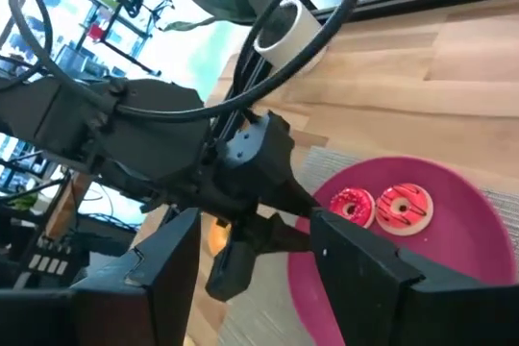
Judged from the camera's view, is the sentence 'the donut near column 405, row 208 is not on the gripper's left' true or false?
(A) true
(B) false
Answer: (A) true
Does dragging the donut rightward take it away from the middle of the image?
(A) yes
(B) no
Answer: (A) yes
